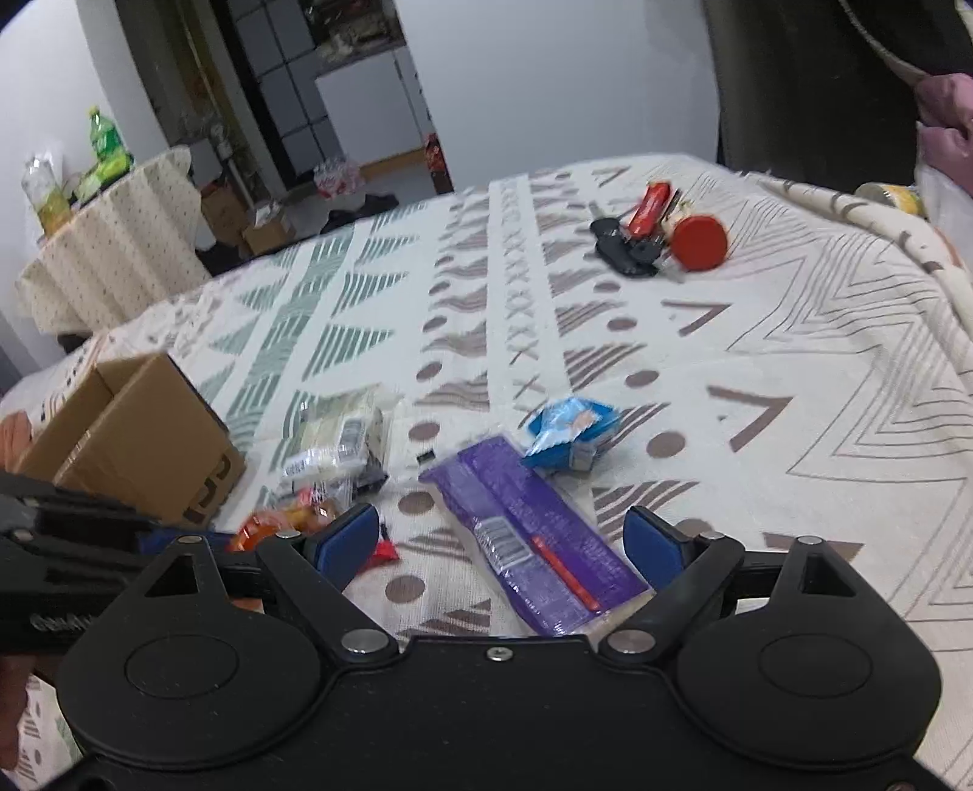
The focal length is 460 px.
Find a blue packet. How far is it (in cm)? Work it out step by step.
Position in the image: (572, 429)
Edge pixels: (567, 469), (577, 397)
Apparent span = √((577 − 567)² + (469 − 397)²) = 73 px
Real span ≈ 3.2 cm
Depth = focal length × real span ÷ apparent span = 460 × 3.2 ÷ 73 = 20.2 cm
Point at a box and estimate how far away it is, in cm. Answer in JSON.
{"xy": [228, 218], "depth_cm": 180.0}
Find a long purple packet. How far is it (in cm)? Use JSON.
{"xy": [502, 501], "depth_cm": 17.9}
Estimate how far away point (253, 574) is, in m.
0.077
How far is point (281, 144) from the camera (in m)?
2.691
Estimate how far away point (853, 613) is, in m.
0.050
